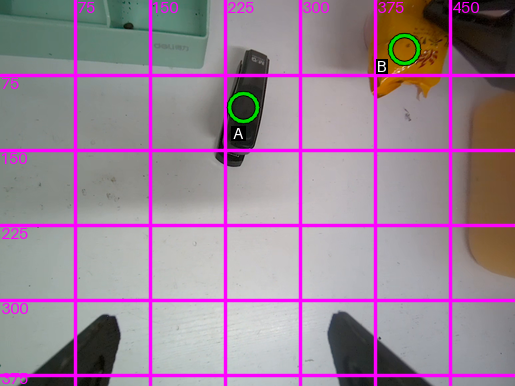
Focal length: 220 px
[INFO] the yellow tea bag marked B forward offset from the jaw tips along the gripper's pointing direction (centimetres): 14
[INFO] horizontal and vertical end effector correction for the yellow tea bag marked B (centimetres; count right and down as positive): 14, -11
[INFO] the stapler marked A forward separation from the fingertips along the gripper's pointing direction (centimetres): 15
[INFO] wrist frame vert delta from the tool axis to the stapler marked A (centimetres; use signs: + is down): -6
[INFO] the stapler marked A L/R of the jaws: right
